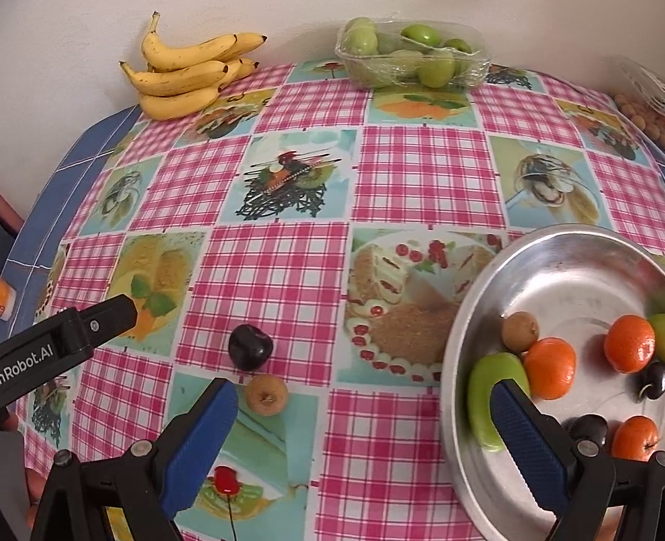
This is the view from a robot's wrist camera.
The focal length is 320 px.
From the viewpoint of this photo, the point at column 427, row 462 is 15.1 cm away.
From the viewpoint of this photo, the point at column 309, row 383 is 18.8 cm away.
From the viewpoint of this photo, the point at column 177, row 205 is 29.3 cm away.
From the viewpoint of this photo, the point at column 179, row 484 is 6.1 cm away.
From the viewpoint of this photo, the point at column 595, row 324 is 16.5 cm away.
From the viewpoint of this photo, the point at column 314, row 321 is 20.8 cm away.
